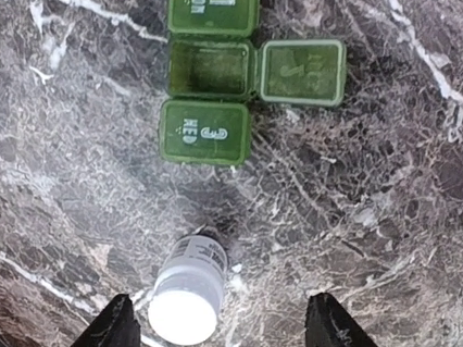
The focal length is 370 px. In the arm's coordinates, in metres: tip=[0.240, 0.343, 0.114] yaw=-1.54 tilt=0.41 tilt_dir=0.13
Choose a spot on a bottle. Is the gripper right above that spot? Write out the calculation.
Bottle: at (189, 286)
Where the gripper would land: (231, 214)
Gap right in the image ≈ -0.016 m
Gap up in the image ≈ -0.017 m
Image right, in the arm's axes = (cos(yaw), sin(yaw)) = (cos(-1.54), sin(-1.54)) = (0.031, -1.000)
Image up, in the arm's axes = (-sin(yaw), cos(yaw)) = (1.000, 0.031)
Move = gap right × image right + gap up × image up = -0.016 × (0.031, -1.000) + (-0.017) × (1.000, 0.031) = (-0.017, 0.015) m
Goal = tip + move = (0.240, 0.343) + (-0.017, 0.015) = (0.223, 0.358) m
Length of the move = √((-0.017)² + 0.015²) = 0.023 m
Lined up (within 0.02 m)? 0.023 ≥ 0.02, so no
